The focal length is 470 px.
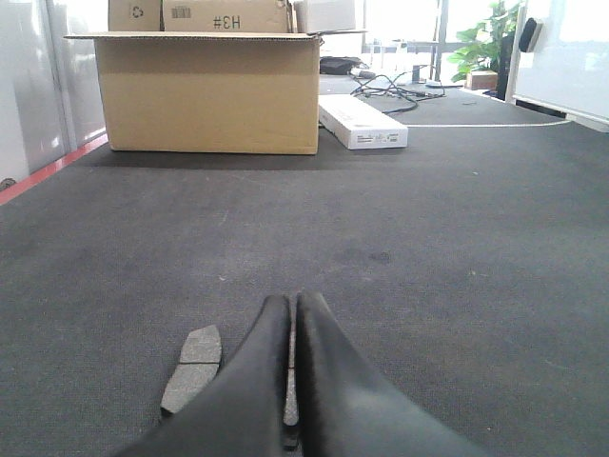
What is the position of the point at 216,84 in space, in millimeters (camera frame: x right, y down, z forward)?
(-155, -252, 962)

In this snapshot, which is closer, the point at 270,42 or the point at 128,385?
the point at 128,385

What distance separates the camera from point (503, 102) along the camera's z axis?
174.7 centimetres

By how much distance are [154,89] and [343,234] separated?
22.34 inches

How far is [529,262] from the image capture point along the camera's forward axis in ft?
1.788

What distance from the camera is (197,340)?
0.388m

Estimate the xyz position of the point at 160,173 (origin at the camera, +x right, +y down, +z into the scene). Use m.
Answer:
(-0.246, -0.064, 0.880)

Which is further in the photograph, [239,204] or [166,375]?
[239,204]

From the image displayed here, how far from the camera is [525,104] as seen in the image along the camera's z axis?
1706 mm

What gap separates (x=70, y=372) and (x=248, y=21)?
77.1cm

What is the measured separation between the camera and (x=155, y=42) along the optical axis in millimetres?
932

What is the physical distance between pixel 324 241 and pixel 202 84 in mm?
519

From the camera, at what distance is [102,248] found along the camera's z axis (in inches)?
22.84

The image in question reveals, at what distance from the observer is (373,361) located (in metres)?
0.365

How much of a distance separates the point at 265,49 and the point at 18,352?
713 mm

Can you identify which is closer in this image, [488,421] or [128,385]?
[488,421]

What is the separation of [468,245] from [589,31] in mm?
1130

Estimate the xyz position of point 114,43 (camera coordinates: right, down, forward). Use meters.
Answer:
(-0.351, -0.325, 0.937)

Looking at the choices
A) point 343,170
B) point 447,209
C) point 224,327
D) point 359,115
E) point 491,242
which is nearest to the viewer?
point 224,327

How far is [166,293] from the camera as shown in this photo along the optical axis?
0.479 metres

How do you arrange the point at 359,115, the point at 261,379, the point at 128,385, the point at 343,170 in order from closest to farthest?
1. the point at 261,379
2. the point at 128,385
3. the point at 343,170
4. the point at 359,115

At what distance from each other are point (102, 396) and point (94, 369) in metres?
0.033

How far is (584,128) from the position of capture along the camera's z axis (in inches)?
49.37
